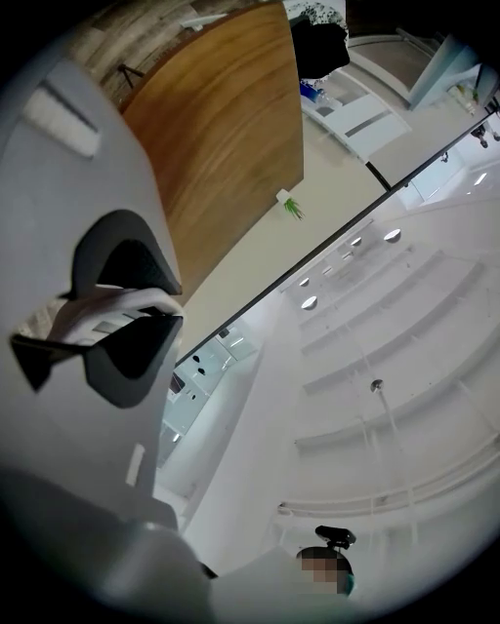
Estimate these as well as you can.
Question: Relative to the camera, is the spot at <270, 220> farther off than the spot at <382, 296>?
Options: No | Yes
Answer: No

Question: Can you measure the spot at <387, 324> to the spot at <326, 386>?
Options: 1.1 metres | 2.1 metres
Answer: 2.1 metres

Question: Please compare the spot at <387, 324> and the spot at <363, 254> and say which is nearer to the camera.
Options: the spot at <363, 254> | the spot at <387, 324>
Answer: the spot at <387, 324>

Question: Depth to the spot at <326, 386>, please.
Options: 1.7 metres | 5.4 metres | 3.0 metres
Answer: 3.0 metres

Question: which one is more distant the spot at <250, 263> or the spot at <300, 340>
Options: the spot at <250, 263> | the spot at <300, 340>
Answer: the spot at <300, 340>

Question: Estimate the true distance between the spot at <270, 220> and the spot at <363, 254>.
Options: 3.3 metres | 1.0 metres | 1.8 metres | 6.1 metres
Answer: 6.1 metres

